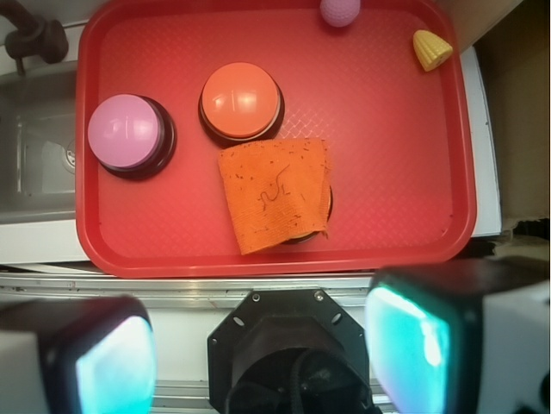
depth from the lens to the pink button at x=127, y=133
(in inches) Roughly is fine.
10 inches.
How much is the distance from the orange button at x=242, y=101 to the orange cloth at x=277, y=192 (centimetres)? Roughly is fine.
It's about 10 centimetres.
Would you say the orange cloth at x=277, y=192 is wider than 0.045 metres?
yes
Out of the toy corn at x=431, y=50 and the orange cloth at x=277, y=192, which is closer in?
Pretty sure it's the orange cloth.
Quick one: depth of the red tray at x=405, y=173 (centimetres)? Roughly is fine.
Somewhere near 30 centimetres.
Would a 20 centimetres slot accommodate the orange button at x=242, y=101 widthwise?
yes
